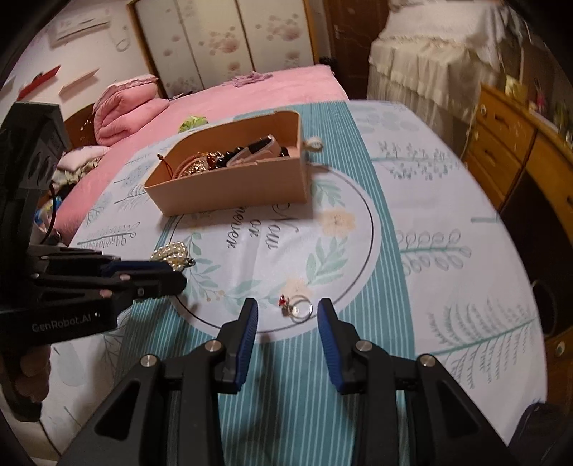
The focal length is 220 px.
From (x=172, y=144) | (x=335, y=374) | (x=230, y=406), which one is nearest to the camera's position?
(x=335, y=374)

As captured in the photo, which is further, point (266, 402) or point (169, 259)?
point (169, 259)

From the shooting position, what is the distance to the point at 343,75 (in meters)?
2.237

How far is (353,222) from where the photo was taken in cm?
17.6

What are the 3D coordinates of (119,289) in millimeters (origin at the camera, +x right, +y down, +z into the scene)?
(-94, 23, 94)

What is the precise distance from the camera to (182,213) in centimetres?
22.3

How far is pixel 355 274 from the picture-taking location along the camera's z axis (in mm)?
149

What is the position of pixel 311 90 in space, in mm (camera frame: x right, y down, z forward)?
(111, -731, 827)

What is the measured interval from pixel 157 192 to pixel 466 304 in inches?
11.63

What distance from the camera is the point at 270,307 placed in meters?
0.145

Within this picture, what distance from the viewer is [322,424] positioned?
0.308 ft

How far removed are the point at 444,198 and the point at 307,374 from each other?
0.202 metres

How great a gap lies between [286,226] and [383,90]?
1.806 m

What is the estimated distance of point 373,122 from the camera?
289mm

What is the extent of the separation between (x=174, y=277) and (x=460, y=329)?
203 millimetres

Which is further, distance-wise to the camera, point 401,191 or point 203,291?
point 401,191

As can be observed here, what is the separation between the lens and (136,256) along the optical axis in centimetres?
20.0

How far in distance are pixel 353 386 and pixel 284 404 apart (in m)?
0.063

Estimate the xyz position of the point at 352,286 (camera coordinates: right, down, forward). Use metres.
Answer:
(0.045, 0.027, 0.144)

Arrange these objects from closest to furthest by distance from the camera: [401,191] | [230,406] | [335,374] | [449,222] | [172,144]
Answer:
[335,374]
[230,406]
[449,222]
[401,191]
[172,144]

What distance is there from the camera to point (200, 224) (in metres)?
0.208

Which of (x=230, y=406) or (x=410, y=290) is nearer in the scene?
(x=230, y=406)

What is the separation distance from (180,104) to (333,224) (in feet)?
6.289
